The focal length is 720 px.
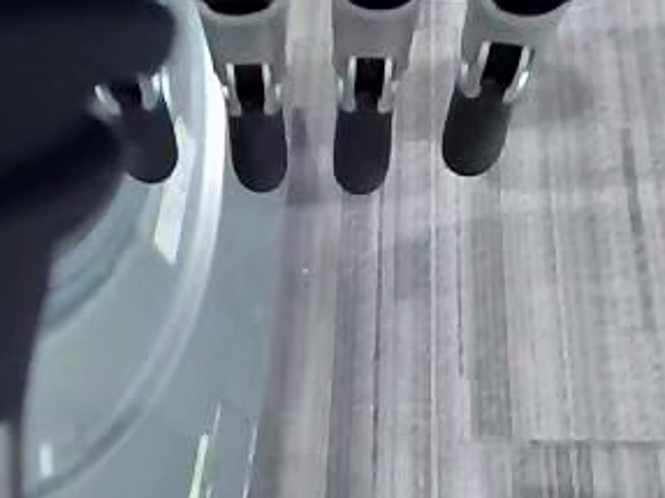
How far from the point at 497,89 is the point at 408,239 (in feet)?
1.642

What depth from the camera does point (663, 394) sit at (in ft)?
1.770

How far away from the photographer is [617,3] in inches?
29.48

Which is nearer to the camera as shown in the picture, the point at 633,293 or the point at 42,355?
the point at 42,355

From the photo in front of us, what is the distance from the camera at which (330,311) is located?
0.636 m

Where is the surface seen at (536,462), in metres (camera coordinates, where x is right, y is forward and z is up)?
(0.156, 0.536, -0.164)

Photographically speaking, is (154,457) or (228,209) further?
(228,209)

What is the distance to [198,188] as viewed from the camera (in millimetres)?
461

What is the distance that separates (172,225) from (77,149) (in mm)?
362

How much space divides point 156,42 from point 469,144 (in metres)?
0.113

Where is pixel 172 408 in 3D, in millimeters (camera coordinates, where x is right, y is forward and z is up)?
(-94, 420, -95)

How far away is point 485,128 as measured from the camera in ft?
0.552

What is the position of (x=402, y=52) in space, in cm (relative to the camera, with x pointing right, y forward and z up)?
(1.6, 16.9, 4.4)

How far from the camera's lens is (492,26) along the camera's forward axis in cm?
13.7

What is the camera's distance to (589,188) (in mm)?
642

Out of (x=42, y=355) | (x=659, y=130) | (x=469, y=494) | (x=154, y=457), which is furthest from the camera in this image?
(x=659, y=130)

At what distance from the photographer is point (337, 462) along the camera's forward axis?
57.0cm

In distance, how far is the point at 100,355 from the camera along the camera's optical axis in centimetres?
35.8

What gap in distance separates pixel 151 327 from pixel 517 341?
313mm

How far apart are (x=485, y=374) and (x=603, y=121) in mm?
269

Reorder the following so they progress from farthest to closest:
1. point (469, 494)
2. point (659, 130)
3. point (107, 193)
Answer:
point (659, 130), point (469, 494), point (107, 193)

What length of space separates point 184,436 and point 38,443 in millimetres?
129
